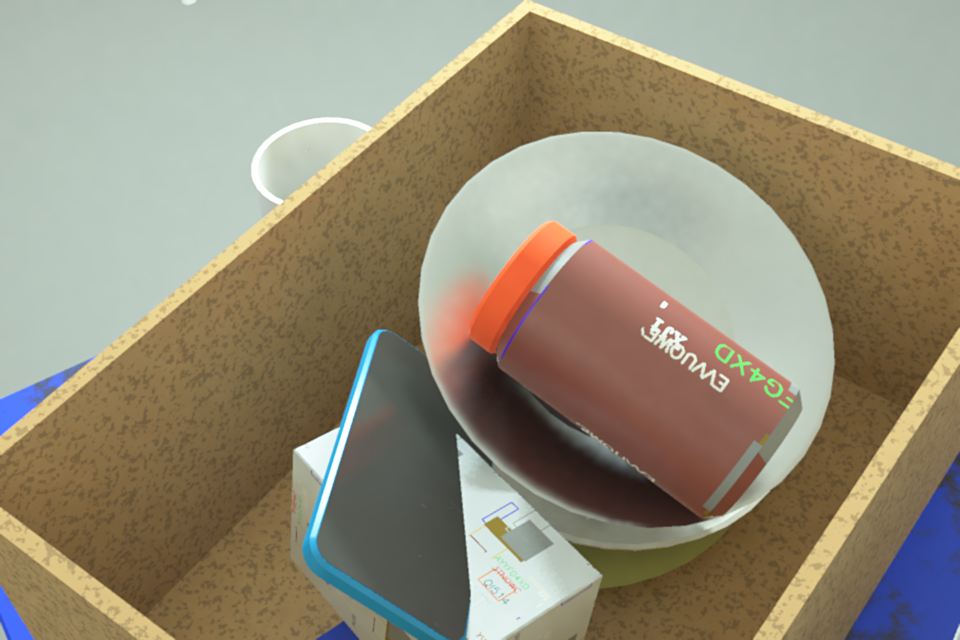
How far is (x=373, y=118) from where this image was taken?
2079 millimetres

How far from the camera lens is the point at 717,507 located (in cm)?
52.9

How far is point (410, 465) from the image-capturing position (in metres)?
0.539

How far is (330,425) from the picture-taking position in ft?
2.386

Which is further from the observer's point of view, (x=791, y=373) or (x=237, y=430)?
(x=237, y=430)

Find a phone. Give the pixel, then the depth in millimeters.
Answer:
[396, 498], 519 millimeters

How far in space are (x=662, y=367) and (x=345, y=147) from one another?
0.302 m

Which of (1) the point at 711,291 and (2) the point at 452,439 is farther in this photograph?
(1) the point at 711,291

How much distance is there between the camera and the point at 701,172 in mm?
644

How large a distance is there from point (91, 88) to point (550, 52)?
1621 millimetres

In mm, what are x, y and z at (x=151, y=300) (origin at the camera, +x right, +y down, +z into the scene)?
(-467, -28, 1827)

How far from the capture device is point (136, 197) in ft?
6.482

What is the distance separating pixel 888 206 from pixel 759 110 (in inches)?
3.15

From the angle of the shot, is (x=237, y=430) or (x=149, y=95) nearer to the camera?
(x=237, y=430)

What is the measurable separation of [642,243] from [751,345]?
0.073 metres

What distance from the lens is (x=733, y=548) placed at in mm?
667

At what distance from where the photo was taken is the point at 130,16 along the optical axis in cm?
230.2

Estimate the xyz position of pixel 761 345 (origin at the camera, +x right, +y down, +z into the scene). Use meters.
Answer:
(0.136, 0.012, 0.622)
